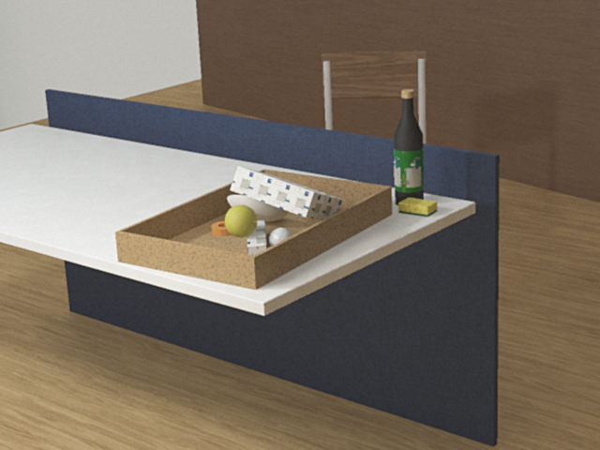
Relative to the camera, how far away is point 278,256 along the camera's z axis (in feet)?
8.696

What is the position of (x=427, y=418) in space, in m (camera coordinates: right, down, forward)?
(0.380, 0.575, 3.551)

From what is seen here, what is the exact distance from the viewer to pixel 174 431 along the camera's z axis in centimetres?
359.6

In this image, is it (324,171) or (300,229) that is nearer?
(300,229)

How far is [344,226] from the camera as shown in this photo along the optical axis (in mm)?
2870

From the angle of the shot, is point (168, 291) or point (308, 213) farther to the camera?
point (168, 291)

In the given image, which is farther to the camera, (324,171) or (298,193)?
(324,171)

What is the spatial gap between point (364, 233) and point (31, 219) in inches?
35.40

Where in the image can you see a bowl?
[260, 207]

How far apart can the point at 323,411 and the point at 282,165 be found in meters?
0.766

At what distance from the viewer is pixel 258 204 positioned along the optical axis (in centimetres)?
293.9

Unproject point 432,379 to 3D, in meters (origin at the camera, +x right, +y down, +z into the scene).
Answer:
(0.388, 0.451, 3.499)

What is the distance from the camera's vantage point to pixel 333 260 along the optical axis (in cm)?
275.5

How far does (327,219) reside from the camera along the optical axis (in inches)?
110.30

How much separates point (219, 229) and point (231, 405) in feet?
3.206

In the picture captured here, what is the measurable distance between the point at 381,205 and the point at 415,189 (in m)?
0.143

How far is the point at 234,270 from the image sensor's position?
261.1 centimetres

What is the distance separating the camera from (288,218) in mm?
3058

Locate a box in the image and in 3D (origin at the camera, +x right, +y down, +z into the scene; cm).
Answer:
(285, 194), at (-3.4, -7.1, 279.4)
